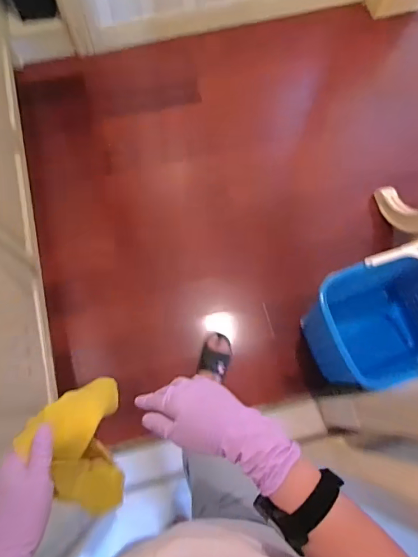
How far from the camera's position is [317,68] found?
1.976 metres

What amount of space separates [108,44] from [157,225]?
78.5 centimetres

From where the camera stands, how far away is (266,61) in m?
1.884

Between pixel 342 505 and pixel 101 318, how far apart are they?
3.982ft

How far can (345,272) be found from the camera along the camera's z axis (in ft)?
3.553

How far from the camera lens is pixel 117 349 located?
1.493m

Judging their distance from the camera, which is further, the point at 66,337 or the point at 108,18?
the point at 108,18

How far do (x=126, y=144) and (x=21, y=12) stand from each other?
61.2cm

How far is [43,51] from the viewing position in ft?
5.485

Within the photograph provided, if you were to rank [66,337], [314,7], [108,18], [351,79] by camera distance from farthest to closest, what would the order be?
[351,79], [314,7], [108,18], [66,337]

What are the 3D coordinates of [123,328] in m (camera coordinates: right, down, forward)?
(-0.314, 0.182, 1.511)

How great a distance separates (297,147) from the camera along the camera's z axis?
1.684 metres

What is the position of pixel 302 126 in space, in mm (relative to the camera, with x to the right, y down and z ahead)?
(391, -633, 1709)

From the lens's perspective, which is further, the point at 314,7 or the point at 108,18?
the point at 314,7

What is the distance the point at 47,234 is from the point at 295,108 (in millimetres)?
1150

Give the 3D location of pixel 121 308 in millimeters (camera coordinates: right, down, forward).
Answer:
(-326, 111, 1525)

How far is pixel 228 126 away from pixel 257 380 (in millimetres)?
1060

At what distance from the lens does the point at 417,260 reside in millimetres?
1080

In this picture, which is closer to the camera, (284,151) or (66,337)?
(66,337)

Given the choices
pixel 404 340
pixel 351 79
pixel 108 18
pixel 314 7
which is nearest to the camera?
pixel 404 340

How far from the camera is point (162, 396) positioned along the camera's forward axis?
1.547ft

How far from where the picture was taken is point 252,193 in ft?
5.452

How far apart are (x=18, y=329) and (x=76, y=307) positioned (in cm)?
41.9
